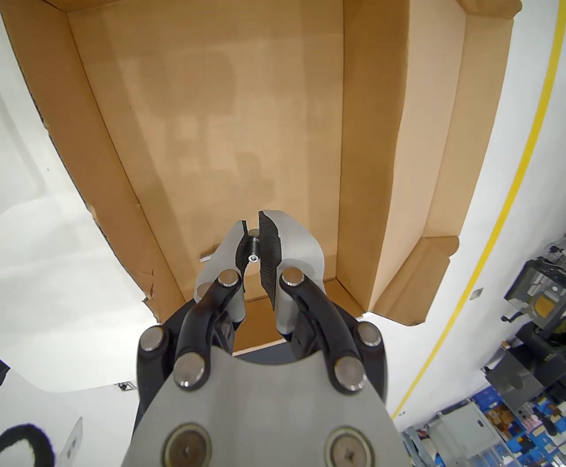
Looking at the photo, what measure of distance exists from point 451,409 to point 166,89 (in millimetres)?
6351

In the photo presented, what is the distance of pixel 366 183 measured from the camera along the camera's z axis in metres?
0.191

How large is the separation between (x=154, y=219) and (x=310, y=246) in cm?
16.6

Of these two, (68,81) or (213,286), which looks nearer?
(213,286)

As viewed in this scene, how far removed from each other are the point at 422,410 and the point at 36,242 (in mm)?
5232

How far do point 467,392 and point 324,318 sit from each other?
5628mm

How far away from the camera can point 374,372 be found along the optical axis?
6.1cm

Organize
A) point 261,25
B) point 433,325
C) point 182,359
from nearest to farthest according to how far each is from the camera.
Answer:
point 182,359 < point 261,25 < point 433,325

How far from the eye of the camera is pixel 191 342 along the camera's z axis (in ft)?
0.208

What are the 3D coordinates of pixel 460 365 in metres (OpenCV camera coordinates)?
(2.525, 1.885, 2.592)

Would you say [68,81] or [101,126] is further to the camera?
[101,126]

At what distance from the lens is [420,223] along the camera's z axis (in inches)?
12.27

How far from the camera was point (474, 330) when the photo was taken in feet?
6.971

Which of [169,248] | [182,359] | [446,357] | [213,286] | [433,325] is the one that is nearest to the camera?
[182,359]

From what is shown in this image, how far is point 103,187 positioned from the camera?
0.487 feet

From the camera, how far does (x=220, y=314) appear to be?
0.078m

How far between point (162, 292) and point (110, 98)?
16.7 cm

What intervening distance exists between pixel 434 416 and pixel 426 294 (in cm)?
595.3

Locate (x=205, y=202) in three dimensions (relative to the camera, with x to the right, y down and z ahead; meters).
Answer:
(-0.065, -0.021, 0.208)

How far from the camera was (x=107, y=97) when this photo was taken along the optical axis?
15.4 cm

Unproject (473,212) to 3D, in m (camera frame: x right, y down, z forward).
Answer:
(1.278, -0.076, 1.262)

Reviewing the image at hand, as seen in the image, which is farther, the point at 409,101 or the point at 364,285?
the point at 364,285

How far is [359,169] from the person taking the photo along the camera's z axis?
0.634 feet
